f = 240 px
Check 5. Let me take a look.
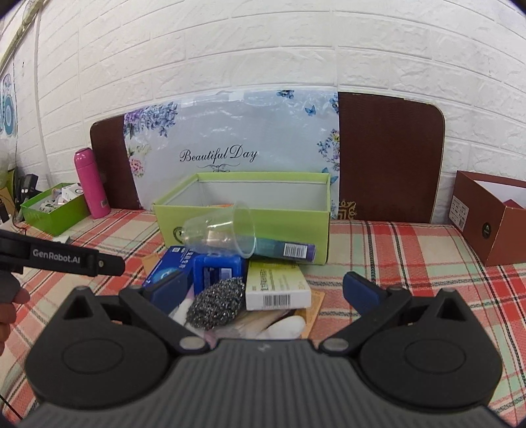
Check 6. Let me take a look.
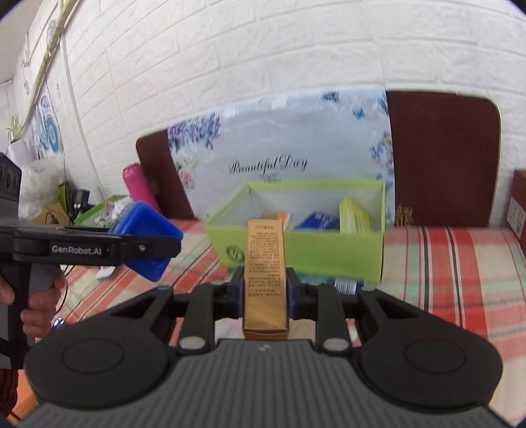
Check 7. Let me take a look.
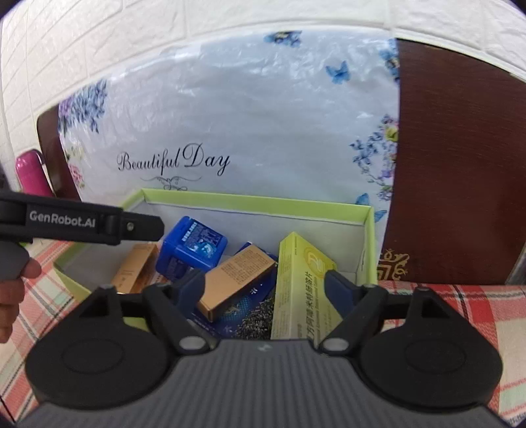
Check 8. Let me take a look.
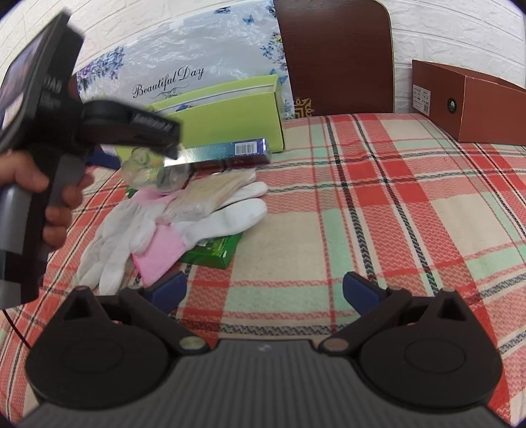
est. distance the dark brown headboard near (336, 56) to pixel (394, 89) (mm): 135
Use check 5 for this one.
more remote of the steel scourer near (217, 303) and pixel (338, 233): pixel (338, 233)
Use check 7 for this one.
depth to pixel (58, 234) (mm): 81
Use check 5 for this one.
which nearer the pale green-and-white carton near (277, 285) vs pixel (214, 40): pale green-and-white carton near (277, 285)
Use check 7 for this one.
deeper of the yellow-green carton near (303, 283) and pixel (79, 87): pixel (79, 87)
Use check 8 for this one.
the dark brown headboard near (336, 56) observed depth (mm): 365
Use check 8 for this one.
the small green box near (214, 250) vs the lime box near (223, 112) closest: small green box
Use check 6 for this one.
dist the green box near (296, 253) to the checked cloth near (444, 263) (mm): 233
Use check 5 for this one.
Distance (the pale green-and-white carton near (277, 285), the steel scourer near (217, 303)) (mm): 64
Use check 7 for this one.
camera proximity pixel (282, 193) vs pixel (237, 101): pixel (237, 101)
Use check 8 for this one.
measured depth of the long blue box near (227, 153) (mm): 300
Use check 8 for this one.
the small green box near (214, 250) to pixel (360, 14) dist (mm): 459
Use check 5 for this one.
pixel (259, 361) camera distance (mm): 50
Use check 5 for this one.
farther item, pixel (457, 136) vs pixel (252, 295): pixel (457, 136)
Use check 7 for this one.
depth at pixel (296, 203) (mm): 228
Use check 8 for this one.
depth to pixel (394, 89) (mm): 386
